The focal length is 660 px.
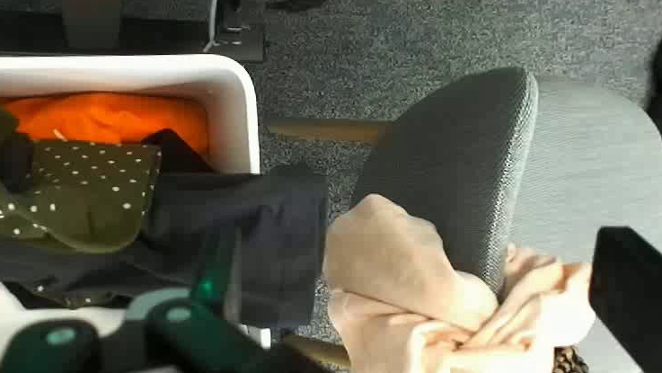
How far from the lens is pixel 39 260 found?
452 millimetres

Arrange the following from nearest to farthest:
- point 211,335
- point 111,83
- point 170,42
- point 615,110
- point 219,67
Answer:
point 211,335, point 219,67, point 111,83, point 615,110, point 170,42

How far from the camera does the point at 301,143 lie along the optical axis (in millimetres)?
1348

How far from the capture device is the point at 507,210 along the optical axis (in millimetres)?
513

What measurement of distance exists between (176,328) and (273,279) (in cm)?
30.3

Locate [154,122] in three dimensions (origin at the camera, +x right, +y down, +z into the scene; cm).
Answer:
(-13.9, -5.0, 51.0)

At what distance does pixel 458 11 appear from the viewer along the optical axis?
1.474 meters

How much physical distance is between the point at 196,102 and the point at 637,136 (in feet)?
2.334

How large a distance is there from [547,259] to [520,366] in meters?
0.121

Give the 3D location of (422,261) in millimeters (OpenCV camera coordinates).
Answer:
(70, 57, 518)

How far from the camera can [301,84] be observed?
4.413ft

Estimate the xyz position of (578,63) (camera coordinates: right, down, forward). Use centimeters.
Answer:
(58.5, -29.4, 159.3)

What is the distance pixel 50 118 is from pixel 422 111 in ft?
1.549

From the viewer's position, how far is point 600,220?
37.83 inches

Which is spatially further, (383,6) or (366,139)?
(383,6)

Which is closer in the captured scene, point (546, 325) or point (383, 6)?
point (546, 325)

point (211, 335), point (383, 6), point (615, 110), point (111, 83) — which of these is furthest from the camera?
point (383, 6)

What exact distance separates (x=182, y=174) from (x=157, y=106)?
86 millimetres

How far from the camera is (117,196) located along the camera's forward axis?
1.406ft

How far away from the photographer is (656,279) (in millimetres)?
137

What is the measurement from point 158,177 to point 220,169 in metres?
0.062

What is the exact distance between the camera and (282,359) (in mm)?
96

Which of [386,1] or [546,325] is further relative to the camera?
[386,1]
